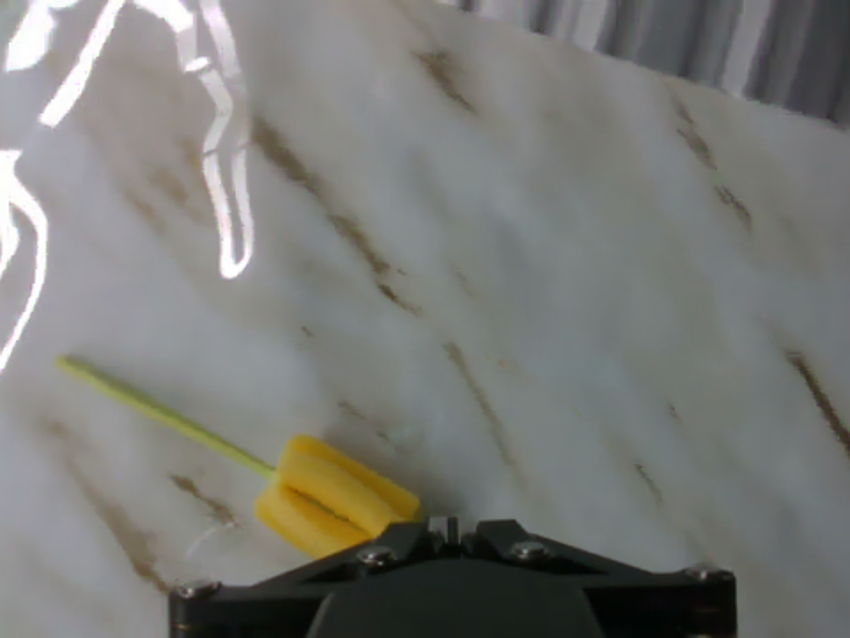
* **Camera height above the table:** 15.7 in
